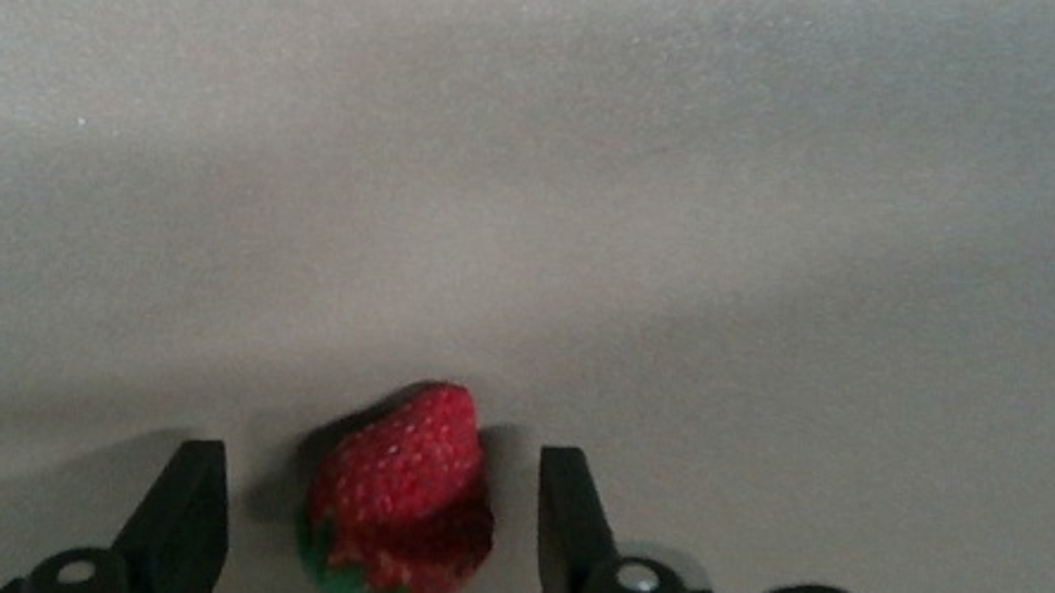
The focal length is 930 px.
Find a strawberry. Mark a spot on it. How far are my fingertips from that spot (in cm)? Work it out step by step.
Where the fingertips would meet: at (380, 525), depth: about 16.4 cm
Strawberry: at (396, 529), depth: about 14.6 cm
Ahead = object depth - fingertip depth = 14.6 - 16.4 = -1.8 cm
Right of the fingertips: about 0.4 cm
Down from the fingertips: about -0.6 cm
Total distance = sqrt(ahead^2 + right^2 + down^2) = sqrt((-1.8)^2 + 0.4^2 + (-0.6)^2) = 1.9 cm
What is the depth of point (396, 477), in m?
0.148
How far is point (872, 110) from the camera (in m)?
0.167
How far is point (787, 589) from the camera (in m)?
0.111
